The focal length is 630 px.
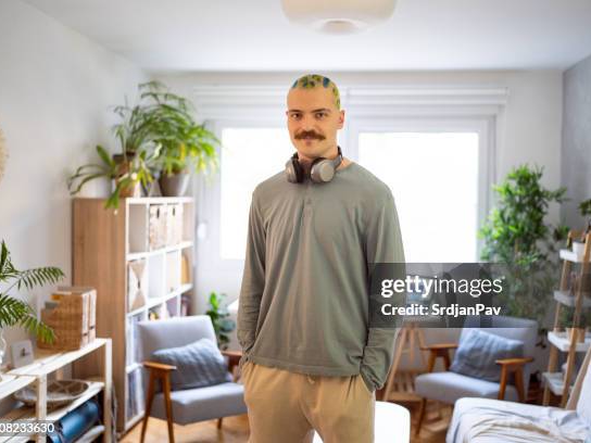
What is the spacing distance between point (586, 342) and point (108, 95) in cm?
335

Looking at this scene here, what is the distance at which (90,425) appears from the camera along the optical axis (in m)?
3.31

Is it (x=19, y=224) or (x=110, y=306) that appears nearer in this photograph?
(x=19, y=224)

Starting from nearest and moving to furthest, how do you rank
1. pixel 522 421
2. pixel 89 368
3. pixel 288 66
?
pixel 522 421 → pixel 89 368 → pixel 288 66

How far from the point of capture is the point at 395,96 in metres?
4.82

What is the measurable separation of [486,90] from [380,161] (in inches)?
37.3

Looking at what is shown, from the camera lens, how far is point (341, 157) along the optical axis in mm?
1671

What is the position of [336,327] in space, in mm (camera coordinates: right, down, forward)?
(102, 264, 1572)

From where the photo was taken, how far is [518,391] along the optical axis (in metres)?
3.66

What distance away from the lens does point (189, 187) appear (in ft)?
16.7

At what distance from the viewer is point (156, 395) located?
3.54m

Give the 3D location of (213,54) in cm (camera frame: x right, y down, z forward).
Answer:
(-55, -113, 428)

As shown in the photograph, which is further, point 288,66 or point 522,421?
point 288,66

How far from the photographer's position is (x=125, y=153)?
4043mm

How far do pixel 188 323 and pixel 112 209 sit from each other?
0.87 meters

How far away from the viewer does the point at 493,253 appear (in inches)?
176

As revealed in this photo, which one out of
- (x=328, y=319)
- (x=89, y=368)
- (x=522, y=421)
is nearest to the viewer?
(x=328, y=319)

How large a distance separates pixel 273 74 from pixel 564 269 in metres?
2.56

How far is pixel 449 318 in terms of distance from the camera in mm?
2469

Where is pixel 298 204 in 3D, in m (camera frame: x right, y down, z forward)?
(0.01, -0.04, 1.60)

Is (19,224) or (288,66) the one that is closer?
(19,224)

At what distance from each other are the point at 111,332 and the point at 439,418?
2.21 metres

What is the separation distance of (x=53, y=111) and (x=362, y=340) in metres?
2.57
